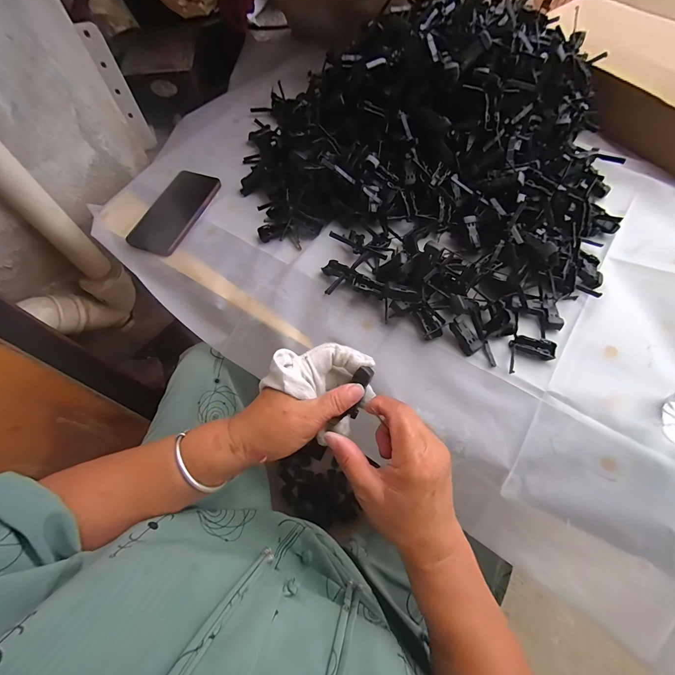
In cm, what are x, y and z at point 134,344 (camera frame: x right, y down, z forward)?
(-54.5, 1.8, 87.5)

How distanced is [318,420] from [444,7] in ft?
2.04

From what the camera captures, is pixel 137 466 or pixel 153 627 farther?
pixel 137 466

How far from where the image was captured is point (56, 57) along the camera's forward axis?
0.45 m

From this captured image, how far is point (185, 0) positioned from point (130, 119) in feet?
0.69

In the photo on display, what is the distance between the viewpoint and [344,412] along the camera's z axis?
289mm

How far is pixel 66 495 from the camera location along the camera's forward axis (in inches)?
10.15

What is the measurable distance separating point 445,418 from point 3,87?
27.51 inches

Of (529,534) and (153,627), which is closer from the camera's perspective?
(153,627)

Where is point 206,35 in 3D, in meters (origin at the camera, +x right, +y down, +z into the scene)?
(-0.250, -0.578, 0.625)

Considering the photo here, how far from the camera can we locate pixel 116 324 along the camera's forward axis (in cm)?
70.5

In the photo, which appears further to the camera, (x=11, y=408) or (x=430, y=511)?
(x=11, y=408)

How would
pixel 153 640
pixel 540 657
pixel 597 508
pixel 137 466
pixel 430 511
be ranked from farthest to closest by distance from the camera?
pixel 540 657 > pixel 597 508 > pixel 137 466 > pixel 430 511 > pixel 153 640

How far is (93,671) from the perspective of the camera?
0.16 meters

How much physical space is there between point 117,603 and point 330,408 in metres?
0.18

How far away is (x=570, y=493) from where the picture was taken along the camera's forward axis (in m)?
0.32

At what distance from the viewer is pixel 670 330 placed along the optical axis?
392 mm

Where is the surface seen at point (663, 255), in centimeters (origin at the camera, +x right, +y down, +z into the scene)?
(43.2, -10.9, 43.5)

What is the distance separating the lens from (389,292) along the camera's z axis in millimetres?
404

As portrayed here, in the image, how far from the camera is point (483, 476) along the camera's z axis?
340 millimetres

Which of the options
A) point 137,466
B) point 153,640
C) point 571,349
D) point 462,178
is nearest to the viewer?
point 153,640

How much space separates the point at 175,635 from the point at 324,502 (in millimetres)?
605

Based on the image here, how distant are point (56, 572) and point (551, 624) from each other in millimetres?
906
